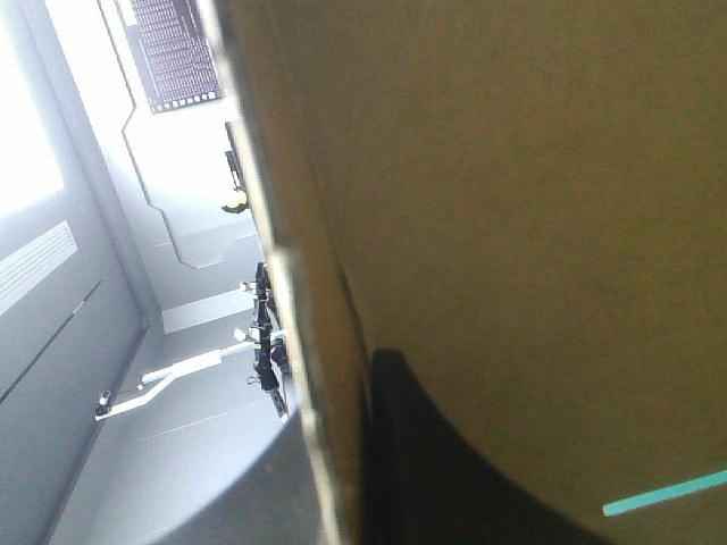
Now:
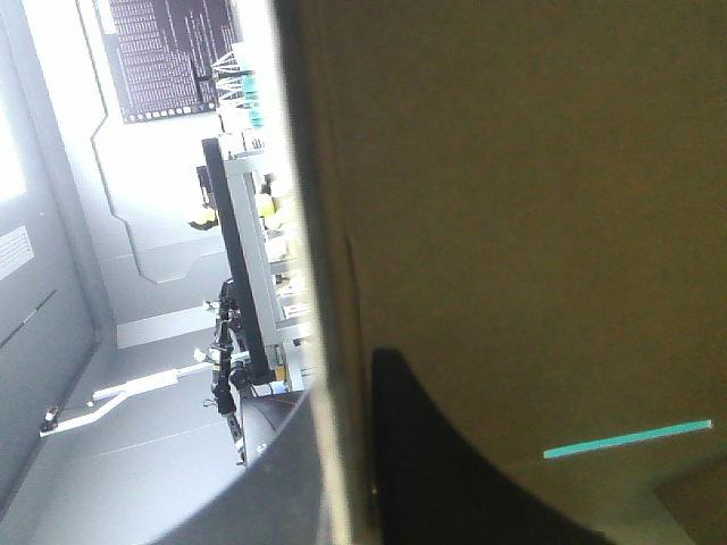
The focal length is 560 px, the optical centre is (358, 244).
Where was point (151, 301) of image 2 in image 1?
[192, 286]
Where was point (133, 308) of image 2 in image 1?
[176, 293]
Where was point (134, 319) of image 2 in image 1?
[178, 304]
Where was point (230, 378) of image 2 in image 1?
[270, 355]
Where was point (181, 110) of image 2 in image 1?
[206, 96]
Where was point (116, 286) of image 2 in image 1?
[157, 274]
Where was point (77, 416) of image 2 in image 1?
[129, 399]
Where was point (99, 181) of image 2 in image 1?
[133, 172]
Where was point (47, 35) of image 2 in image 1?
[71, 32]
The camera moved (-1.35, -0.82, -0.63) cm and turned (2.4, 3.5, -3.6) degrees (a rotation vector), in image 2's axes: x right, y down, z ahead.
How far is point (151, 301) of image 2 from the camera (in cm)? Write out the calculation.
Same point in image 1: (192, 286)
Lens distortion: small
Corrected for the turn = (192, 286) rotated by (-2.4, -3.5, 3.6) degrees = (150, 299)
Disparity in y = 299 - 301 = -2 px, too small to triangulate
Depth ≈ 426.3 cm
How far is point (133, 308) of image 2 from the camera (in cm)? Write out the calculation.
Same point in image 1: (176, 293)
Lens distortion: small
Corrected for the turn = (176, 293) rotated by (-2.4, -3.5, 3.6) degrees = (133, 305)
Disparity in y = 305 - 308 = -3 px, too small to triangulate
Depth ≈ 423.4 cm
